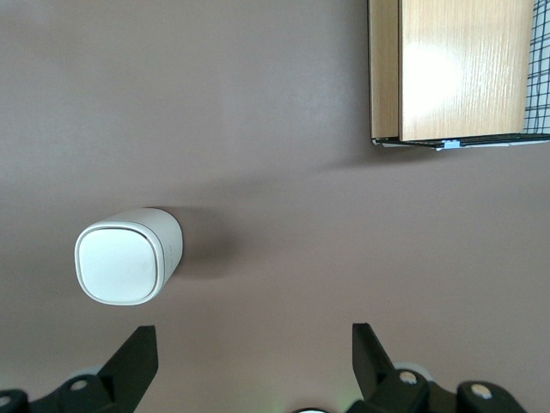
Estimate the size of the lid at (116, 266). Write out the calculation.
Real size ≈ 12.4 cm
Edge pixels: (76, 266), (158, 266)
Size in pixels = 158 - 76 = 82 px
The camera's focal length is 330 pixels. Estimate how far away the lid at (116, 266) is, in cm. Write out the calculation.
Depth = focal length * real size / size in pixels = 330 * 12.4 / 82 = 49.9 cm
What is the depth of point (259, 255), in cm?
62.4
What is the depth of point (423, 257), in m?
0.621
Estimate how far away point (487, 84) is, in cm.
40.8
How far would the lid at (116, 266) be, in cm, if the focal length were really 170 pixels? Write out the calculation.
Depth = focal length * real size / size in pixels = 170 * 12.4 / 82 = 25.7 cm
